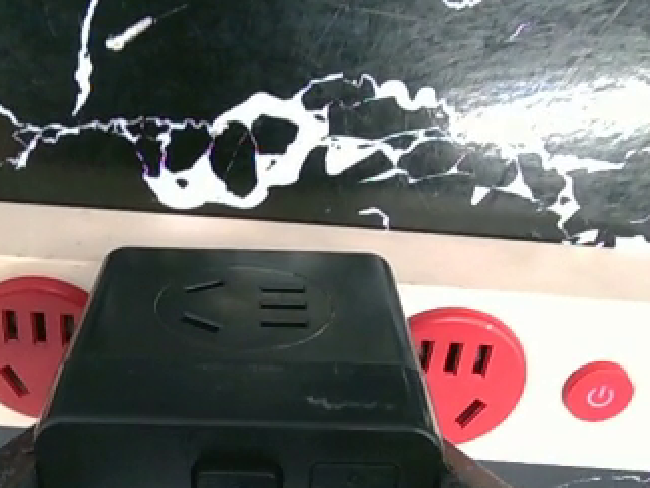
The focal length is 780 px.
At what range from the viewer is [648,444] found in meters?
0.187

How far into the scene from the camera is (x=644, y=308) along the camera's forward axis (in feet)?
0.567

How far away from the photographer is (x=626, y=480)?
23.1 centimetres

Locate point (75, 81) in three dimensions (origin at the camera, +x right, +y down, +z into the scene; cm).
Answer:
(-5.5, -3.6, 17.4)

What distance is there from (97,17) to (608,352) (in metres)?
0.132

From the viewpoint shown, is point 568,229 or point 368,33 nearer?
point 368,33

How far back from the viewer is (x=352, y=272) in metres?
0.146

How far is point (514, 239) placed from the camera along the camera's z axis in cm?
19.7

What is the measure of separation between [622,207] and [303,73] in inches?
3.25

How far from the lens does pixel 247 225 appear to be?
0.184 metres

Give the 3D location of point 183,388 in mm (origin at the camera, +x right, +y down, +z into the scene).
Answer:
(-21, 21, 113)

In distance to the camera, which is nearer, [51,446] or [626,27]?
[51,446]

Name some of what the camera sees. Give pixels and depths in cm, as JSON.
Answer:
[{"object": "red switch", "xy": [592, 390], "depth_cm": 17.9}, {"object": "plug", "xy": [241, 460], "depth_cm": 11.0}]

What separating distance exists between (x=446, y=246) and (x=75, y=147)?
0.088 metres

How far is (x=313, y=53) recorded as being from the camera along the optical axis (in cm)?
17.5

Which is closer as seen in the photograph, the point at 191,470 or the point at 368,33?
the point at 191,470

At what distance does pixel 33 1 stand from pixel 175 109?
3.7cm

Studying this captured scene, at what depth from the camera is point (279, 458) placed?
110 millimetres
